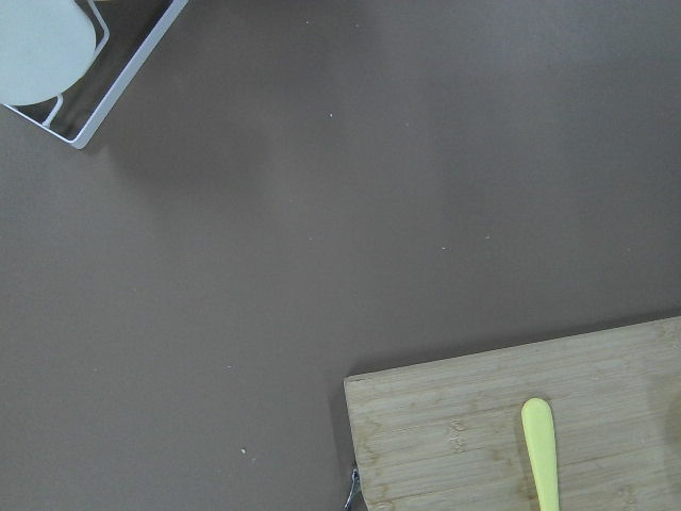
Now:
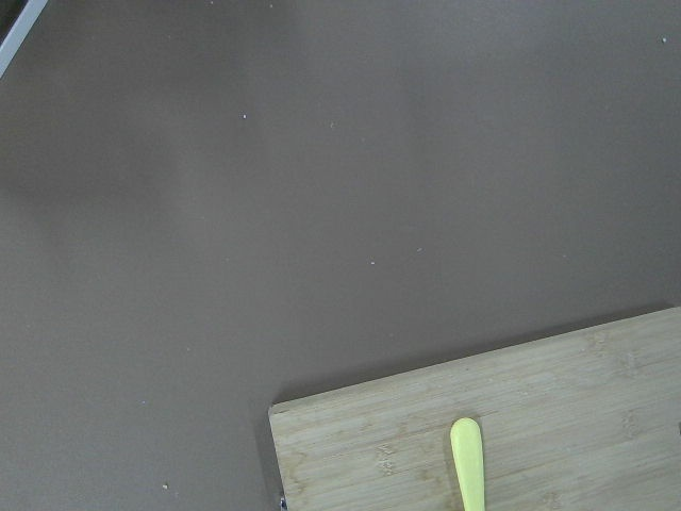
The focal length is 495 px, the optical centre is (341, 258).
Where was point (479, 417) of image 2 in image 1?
[550, 400]
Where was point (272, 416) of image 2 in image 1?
[348, 384]
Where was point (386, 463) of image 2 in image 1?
[458, 440]
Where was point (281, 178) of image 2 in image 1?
[362, 168]
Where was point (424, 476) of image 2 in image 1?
[495, 456]
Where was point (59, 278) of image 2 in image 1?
[164, 248]
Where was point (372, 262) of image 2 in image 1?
[444, 247]
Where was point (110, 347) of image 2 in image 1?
[203, 312]
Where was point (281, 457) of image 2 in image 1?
[355, 425]
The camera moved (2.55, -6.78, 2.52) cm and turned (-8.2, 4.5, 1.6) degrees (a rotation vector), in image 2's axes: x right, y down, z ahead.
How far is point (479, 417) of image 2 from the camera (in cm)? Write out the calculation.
In image 1: (550, 400)
Lens distortion: small
Corrected for the turn = (550, 400) rotated by (8.2, -4.5, -1.6) degrees = (503, 318)
Disparity in y = 318 - 417 = -99 px
Pixels from centre = 318 - 258 = 60 px
Depth = (focal length × move down - pixels from centre × move ahead) / disparity = (495 × (-6.78) - 60 × 2.52) / (-99) = (-3356.1 - 151.2) / (-99) = -3507.3 / (-99) = 35.4 cm
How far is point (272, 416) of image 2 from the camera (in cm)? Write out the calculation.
In image 1: (348, 384)
Lens distortion: small
Corrected for the turn = (348, 384) rotated by (8.2, -4.5, -1.6) degrees = (312, 311)
Disparity in y = 311 - 416 = -105 px
Pixels from centre = 311 - 258 = 53 px
Depth = (focal length × move down - pixels from centre × move ahead) / disparity = (495 × (-6.78) - 53 × 2.52) / (-105) = (-3356.1 - 133.56) / (-105) = -3489.66 / (-105) = 33.2 cm
